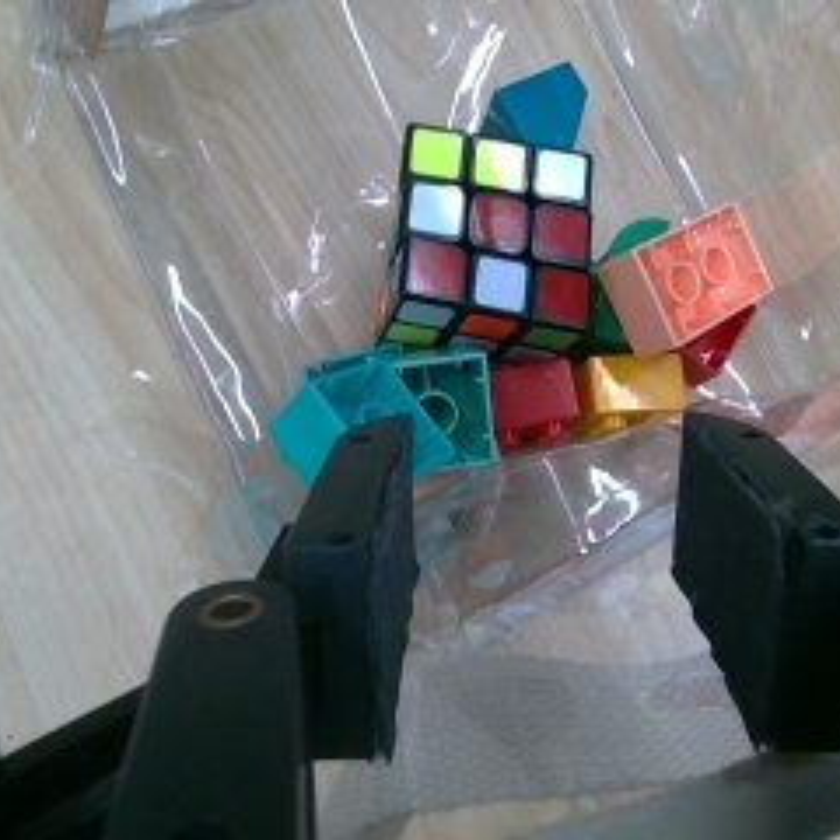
[request] Which side of the peach brick at (x=691, y=271) is the puzzle cube at (x=488, y=239) not on, right or left?
[reply] right
[request] Which side of the peach brick at (x=691, y=271) would you tap to send it away from the middle of the picture, left or right?
[reply] left
[request] Reading the picture upward from its lower edge, which comes last, the puzzle cube at (x=488, y=239) or the red brick at (x=537, y=400)?
[reply] the puzzle cube
[request] For someone facing the lens head-on, which arm, left or right, would have to reach across their body to touch the yellow brick at (x=631, y=386)?
[reply] right
[request] Pushing the yellow brick at (x=631, y=386) from its right side in the image, would it travel toward the edge or the middle of the photo?
[reply] the middle
